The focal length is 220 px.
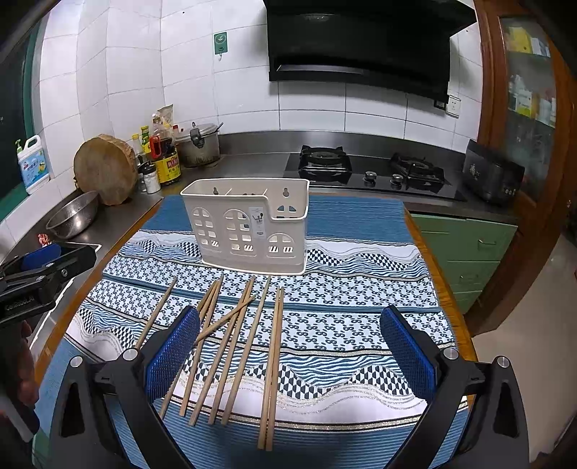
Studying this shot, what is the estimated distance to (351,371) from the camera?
0.23m

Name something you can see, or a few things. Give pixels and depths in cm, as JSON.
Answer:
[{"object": "chopsticks", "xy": [231, 354], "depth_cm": 25.3}, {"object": "holder", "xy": [249, 224], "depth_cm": 31.1}]

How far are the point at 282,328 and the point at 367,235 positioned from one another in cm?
26.8

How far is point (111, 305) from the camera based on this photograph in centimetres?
30.7

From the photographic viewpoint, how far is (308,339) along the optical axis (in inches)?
10.76

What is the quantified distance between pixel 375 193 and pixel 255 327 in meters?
0.58

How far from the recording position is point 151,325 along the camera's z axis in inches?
11.08

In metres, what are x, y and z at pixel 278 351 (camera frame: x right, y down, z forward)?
(-0.012, 0.133, 0.258)

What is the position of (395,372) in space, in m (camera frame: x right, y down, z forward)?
(0.135, 0.159, 0.222)

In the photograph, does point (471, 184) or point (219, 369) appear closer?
point (219, 369)

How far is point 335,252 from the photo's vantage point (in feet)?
1.33

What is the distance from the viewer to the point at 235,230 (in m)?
0.32

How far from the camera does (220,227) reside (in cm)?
32.7

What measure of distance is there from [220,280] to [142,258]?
8.51 inches

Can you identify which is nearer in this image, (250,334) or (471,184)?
(250,334)

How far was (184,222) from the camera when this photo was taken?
0.51 metres

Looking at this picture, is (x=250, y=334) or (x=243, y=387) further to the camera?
(x=250, y=334)

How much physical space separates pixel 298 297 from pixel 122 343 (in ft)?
0.97
